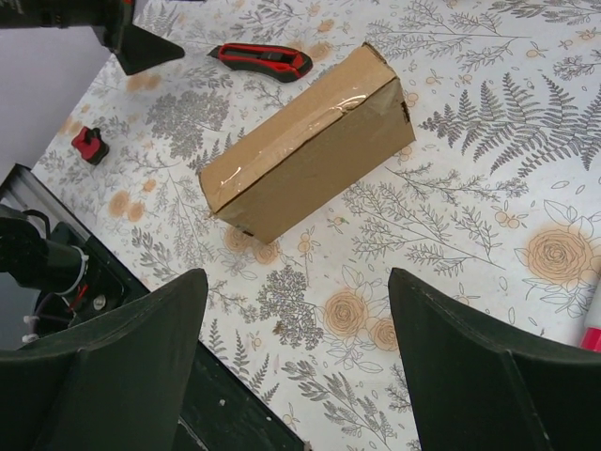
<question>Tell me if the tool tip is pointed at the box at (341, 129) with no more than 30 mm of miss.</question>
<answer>No</answer>
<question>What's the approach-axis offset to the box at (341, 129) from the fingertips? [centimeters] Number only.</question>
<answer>16.6</answer>
